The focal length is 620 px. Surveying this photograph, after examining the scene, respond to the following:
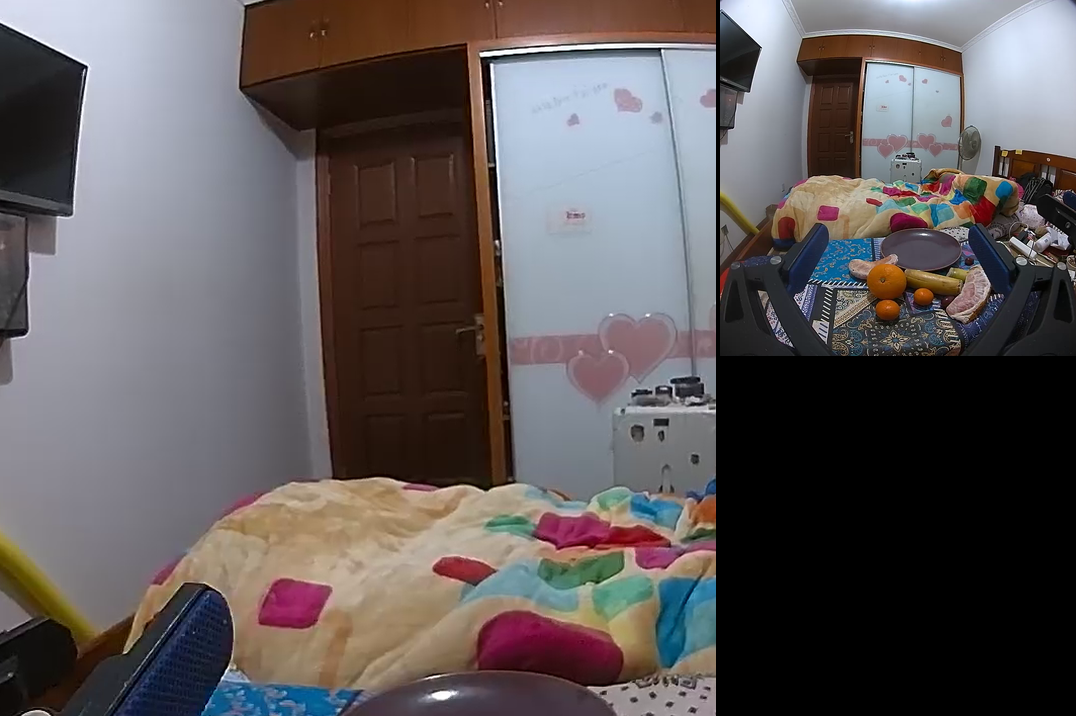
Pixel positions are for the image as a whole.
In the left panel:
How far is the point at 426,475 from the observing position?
9.578 ft

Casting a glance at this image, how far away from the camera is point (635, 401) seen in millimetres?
1825

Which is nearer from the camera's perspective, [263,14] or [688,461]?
[688,461]

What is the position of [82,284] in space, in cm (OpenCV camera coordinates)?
(-80.2, -22.0, 167.7)

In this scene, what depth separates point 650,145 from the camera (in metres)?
2.034

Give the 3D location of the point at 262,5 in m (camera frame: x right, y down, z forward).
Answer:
(-0.515, -1.609, 2.542)

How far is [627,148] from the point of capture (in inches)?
81.44

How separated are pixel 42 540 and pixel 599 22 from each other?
2525 millimetres

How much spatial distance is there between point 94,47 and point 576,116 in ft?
5.595

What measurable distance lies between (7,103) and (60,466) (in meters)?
0.928

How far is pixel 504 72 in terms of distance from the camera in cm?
222.9

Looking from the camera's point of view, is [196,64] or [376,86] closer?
[196,64]

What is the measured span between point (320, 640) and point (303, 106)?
8.632ft

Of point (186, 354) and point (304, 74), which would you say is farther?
point (304, 74)

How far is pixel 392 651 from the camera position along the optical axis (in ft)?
2.120

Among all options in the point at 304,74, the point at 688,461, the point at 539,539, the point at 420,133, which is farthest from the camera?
the point at 420,133

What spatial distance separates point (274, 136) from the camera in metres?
2.901

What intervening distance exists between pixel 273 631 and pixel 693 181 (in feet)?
6.765

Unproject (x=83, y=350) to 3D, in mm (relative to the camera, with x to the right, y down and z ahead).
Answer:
(-788, -36, 1665)

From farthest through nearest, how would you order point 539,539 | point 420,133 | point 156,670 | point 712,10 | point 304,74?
point 420,133 → point 304,74 → point 712,10 → point 539,539 → point 156,670

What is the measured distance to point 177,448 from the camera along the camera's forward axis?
2068 mm

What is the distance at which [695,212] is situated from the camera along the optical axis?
6.482 feet

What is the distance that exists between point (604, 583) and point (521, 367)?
1.557 meters
